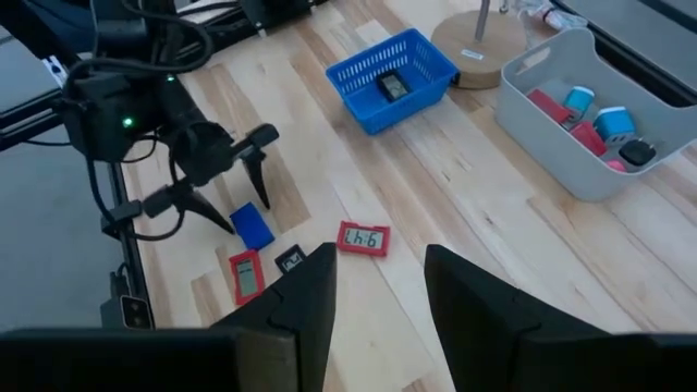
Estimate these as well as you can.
Carrying the red charger block at pixel column 584, row 132 to the blue block at pixel column 247, row 221 means a horizontal move to the left in the frame.
Along the image's vertical axis, the red charger block at pixel column 584, row 132 is displaced from the blue block at pixel column 247, row 221 in this direction: up.
